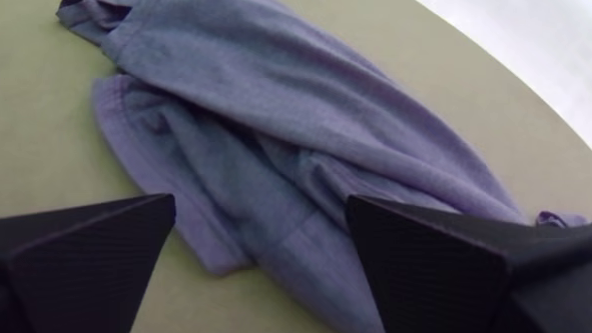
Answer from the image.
Give me the range from the camera to the spot at (251, 48). Answer in centimetres. Reply in plain English. -> Depth: 21.0 centimetres.
How much farther off is the spot at (164, 8) than the t-shirt at (280, 97)? Answer in centimetres. Reply in plain English. -> by 3.2 centimetres
Find the depth of the spot at (324, 74). Answer in centimetres. Reply in plain English. -> The depth is 19.9 centimetres.
